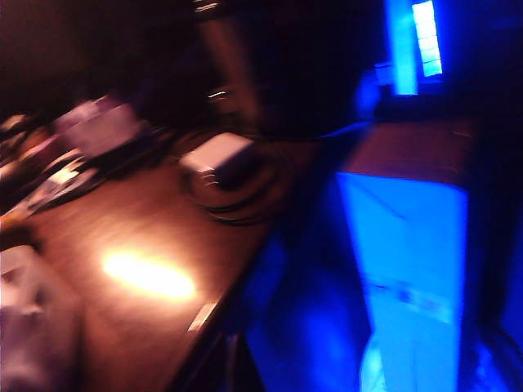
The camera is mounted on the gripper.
Are the jaws nearer the white adapter at (216, 156) or the blue-lit carton at (404, 246)? Answer: It would be the blue-lit carton.
